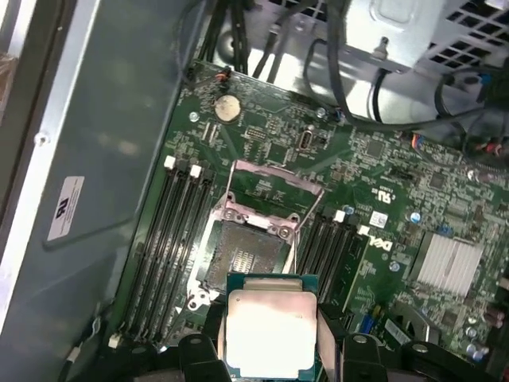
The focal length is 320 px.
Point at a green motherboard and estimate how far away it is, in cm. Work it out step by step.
Pixel: (409, 207)
Opposite edges: (148, 195), (492, 299)
Span in pixels = √((492 − 148)² + (299 − 195)²) = 359 px
Real span ≈ 30.3 cm
Depth = focal length × real span ÷ span in pixels = 320 × 30.3 ÷ 359 = 27.0 cm
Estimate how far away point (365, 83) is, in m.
0.27
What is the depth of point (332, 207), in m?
0.26
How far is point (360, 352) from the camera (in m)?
0.10
